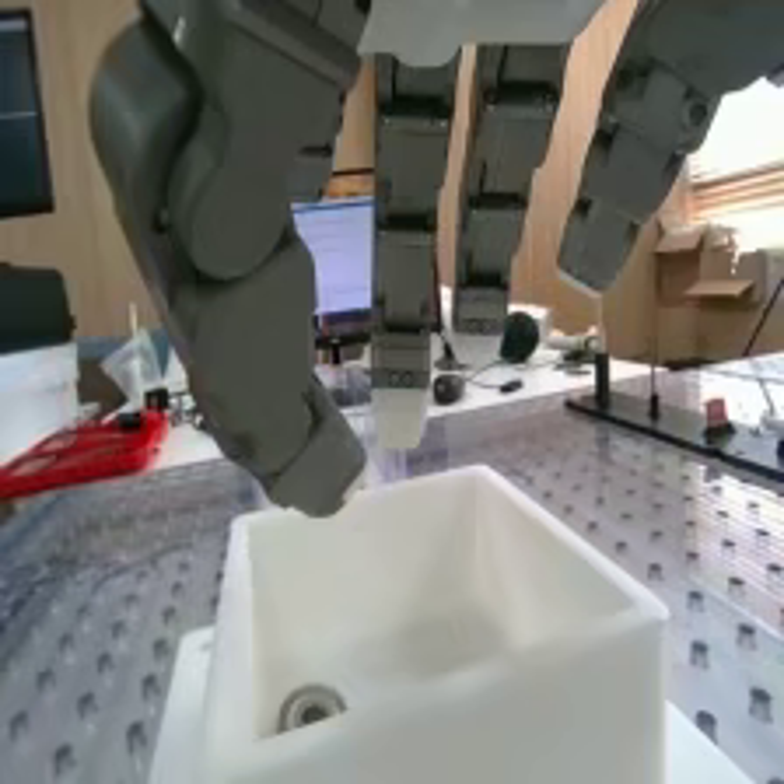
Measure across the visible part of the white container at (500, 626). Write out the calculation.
True span ≈ 11.7 cm
Edges: (218, 626), (663, 626)
Span in the image = 663 − 218 = 445 px
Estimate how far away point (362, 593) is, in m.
0.203
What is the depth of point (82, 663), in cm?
22.3
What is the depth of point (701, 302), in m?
3.005
